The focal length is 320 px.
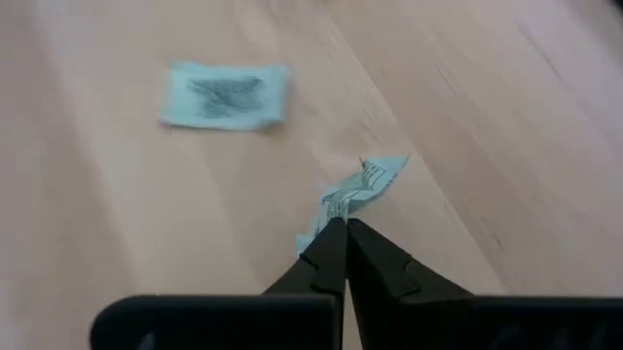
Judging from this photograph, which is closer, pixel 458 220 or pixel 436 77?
pixel 458 220

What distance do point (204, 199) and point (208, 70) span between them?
2.59 inches

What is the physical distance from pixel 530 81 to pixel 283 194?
14.5cm

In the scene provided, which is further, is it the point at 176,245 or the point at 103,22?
the point at 103,22

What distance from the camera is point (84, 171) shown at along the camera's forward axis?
0.462ft

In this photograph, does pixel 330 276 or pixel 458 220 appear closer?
pixel 330 276

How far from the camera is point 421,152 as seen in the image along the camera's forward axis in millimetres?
152

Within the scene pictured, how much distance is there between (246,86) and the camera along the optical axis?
0.155m

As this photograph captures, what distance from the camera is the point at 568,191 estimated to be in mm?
151

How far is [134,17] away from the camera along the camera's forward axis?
16.5 centimetres

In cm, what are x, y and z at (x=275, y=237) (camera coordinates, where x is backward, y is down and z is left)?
(-13.7, 2.7, 1.6)

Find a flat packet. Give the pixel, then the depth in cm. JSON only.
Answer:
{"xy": [226, 96], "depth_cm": 15.3}

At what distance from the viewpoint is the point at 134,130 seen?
14.7 centimetres

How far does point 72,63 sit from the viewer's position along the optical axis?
156 mm

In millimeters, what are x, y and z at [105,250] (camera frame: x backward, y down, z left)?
(-132, 31, 88)

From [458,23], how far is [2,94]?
23.5cm

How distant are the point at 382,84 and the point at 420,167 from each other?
1.87 inches

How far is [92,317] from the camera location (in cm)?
12.5
